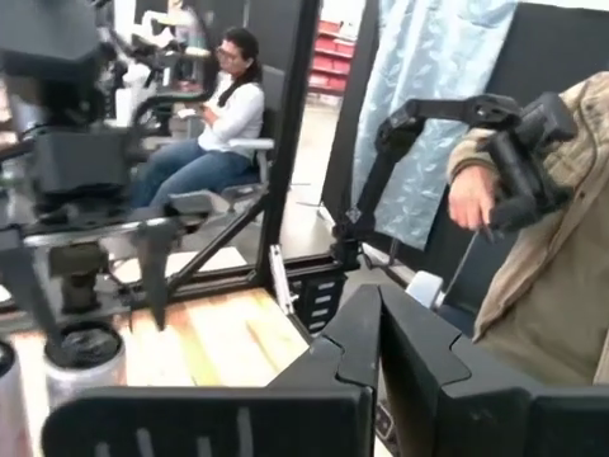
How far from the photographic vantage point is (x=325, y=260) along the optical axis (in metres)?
1.077

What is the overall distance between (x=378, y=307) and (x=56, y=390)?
330mm

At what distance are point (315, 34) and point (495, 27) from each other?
1.632 meters

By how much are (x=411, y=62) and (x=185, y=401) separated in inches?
97.67

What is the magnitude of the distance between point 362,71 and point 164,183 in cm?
146.9

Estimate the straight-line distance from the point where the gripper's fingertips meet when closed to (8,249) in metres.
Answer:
0.254

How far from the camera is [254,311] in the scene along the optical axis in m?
0.873

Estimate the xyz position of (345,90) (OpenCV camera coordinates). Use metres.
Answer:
(0.300, -0.980, 2.920)

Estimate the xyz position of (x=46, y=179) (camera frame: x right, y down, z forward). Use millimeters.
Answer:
(-169, -32, 285)

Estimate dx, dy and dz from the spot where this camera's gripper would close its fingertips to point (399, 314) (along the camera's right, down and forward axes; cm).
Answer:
(-0.1, -0.2, -2.4)

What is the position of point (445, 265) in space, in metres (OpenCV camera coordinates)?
(0.851, 0.225, 2.396)

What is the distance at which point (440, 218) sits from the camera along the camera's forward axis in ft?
7.818

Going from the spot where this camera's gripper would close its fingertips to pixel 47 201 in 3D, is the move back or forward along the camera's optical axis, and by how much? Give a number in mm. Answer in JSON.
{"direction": "forward", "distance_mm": 184}

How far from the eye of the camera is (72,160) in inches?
11.19

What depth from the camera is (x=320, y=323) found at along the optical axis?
3.586 ft

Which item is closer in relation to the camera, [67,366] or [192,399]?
[192,399]

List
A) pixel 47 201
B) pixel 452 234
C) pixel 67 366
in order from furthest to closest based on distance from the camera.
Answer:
pixel 452 234
pixel 67 366
pixel 47 201

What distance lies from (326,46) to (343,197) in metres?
2.248

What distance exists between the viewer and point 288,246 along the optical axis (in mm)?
2871

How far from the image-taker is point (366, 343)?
70mm

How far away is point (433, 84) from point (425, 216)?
2.495 ft

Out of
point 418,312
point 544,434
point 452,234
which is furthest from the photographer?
point 452,234

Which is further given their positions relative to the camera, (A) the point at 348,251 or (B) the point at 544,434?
(A) the point at 348,251

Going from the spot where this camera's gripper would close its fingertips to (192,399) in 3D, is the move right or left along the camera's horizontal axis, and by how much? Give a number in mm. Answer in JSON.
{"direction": "left", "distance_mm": 30}

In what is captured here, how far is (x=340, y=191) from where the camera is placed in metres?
3.144

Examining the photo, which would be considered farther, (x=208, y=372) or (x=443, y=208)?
(x=443, y=208)

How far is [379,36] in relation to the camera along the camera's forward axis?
2432mm
